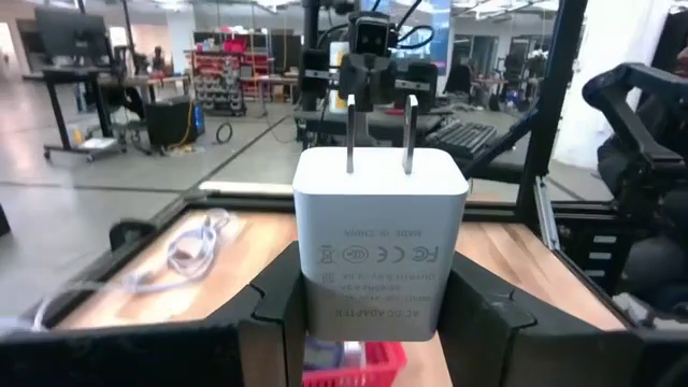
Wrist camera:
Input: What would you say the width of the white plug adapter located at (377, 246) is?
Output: roughly 3.4 cm
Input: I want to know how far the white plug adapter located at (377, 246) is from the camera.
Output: 7.4 cm.
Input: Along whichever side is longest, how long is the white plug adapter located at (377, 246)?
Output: I'd say 4.8 cm.
